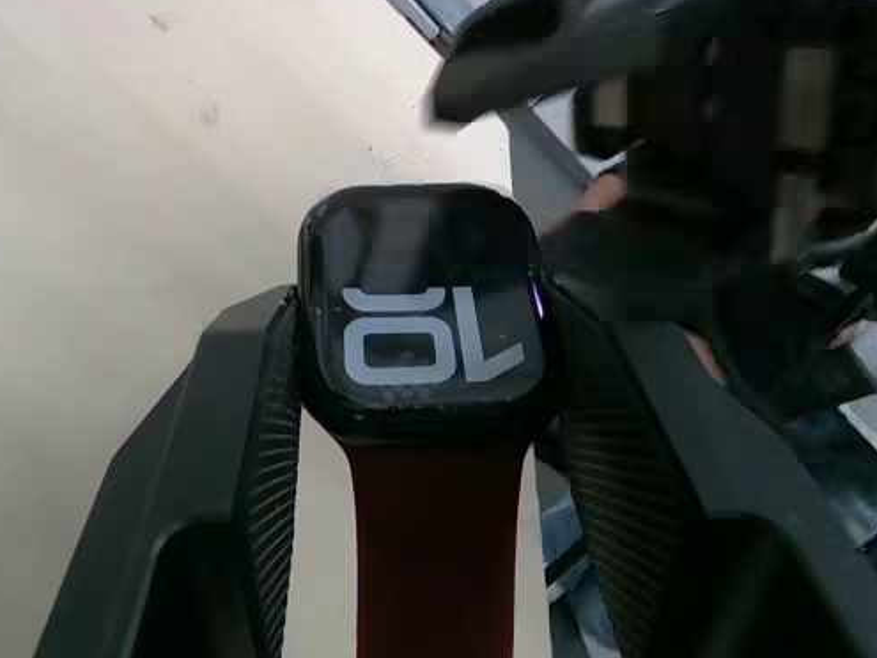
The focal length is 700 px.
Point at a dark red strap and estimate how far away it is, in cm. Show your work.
Pixel: (436, 509)
Opposite edges: (358, 553), (514, 553)
Apparent size = 514 - 358 = 156 px
Real size ≈ 2.0 cm
Depth = focal length × real size / apparent size = 700 × 2.0 / 156 = 9.0 cm
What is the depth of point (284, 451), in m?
0.079
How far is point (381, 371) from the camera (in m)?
0.088
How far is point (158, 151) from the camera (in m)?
0.283
